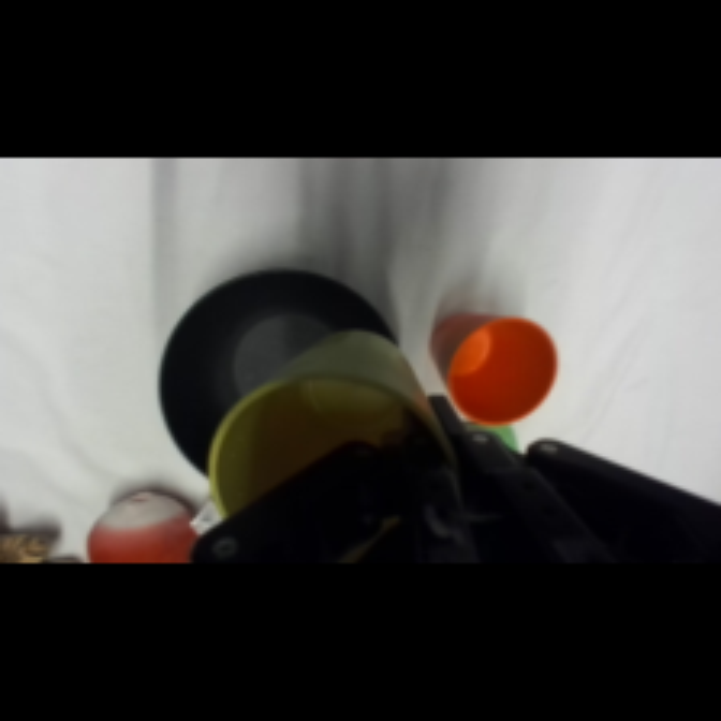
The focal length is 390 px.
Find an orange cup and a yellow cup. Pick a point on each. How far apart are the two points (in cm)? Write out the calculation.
Orange cup: pixel (500, 368), depth ≈ 32.0 cm
Yellow cup: pixel (313, 426), depth ≈ 18.6 cm
Gap across the image ≈ 13.9 cm
Depth gap = 32.0 − 18.6 = 13.4 cm
Distance = √(gap across the image² + depth gap²) = √(13.9² + 13.4²) = 19.3 cm
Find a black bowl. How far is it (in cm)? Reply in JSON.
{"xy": [243, 346], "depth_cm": 32.0}
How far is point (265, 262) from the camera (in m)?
0.312
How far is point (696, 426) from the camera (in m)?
0.406
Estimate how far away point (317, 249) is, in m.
0.314
